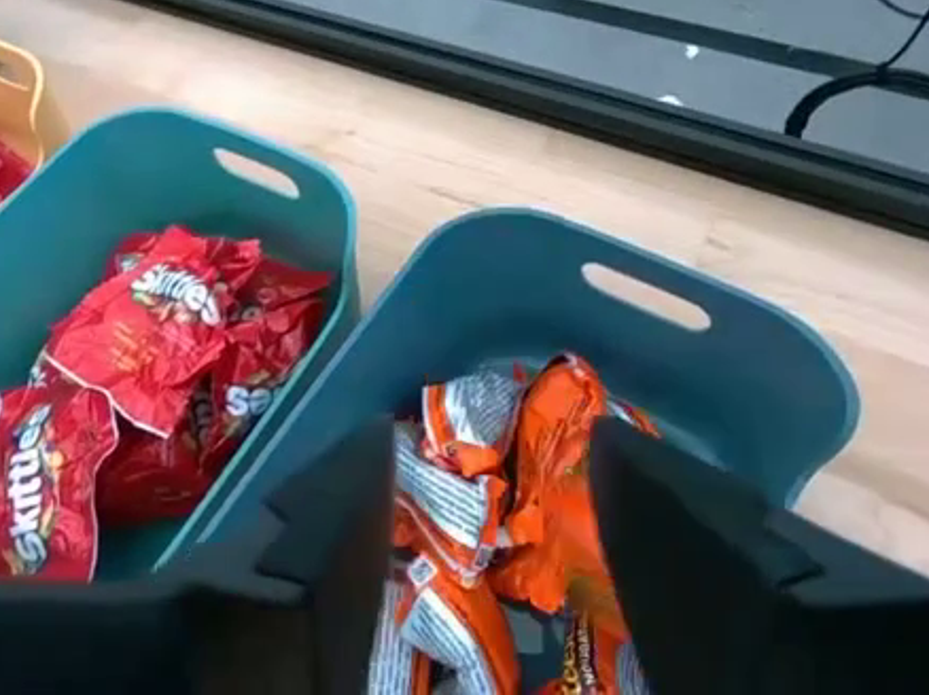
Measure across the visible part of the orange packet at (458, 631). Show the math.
Real span ≈ 2.6 cm
Edges: (433, 657), (494, 598)
Apparent span = sqrt((494 - 433)^2 + (657 - 598)^2) = 85 px
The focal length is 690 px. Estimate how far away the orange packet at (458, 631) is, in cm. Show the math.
Depth = focal length * real span / apparent span = 690 * 2.6 / 85 = 21.1 cm
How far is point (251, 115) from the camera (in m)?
0.404
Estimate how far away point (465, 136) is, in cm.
37.2
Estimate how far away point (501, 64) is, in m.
0.372
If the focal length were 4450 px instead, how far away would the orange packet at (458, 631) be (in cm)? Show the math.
Depth = focal length * real span / apparent span = 4450 * 2.6 / 85 = 136.1 cm
